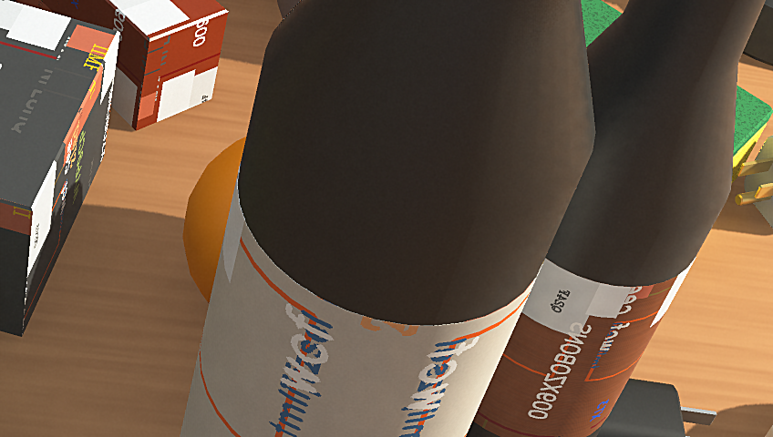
**Question:** For pixel (589, 165) and pixel (447, 7), whose distance to the camera is larger?
[1] pixel (589, 165) [2] pixel (447, 7)
**Answer:** 1

**Question:** Depth to pixel (554, 276), please.
[1] 0.410 m [2] 0.723 m
**Answer:** 1

**Question:** How much farther into the scene does pixel (698, 4) lie than pixel (463, 201)?
[1] 0.030 m [2] 0.051 m
**Answer:** 2

**Question:** Where along the depth axis is pixel (327, 178), counting from the camera?
[1] 0.311 m [2] 0.213 m
**Answer:** 1

**Question:** does pixel (330, 355) sit further than 0.24 m away from the lens
[1] No [2] Yes
**Answer:** 2

